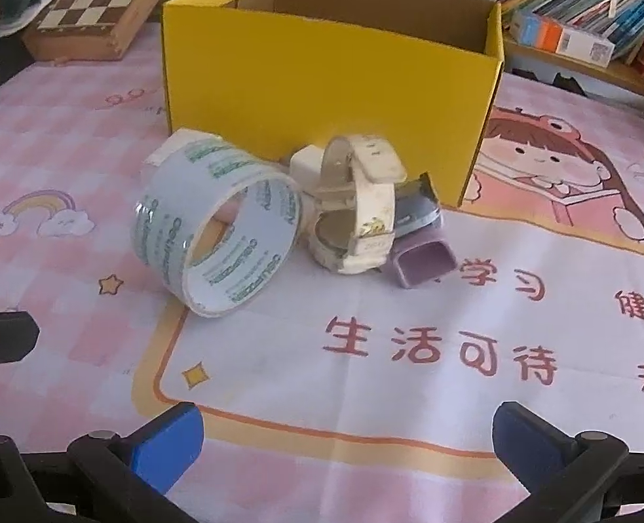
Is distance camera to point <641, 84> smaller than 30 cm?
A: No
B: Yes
A
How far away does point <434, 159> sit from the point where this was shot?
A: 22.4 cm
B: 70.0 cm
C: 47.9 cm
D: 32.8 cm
D
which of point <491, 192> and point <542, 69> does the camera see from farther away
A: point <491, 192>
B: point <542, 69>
B
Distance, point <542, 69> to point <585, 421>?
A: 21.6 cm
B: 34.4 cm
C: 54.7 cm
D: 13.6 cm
C
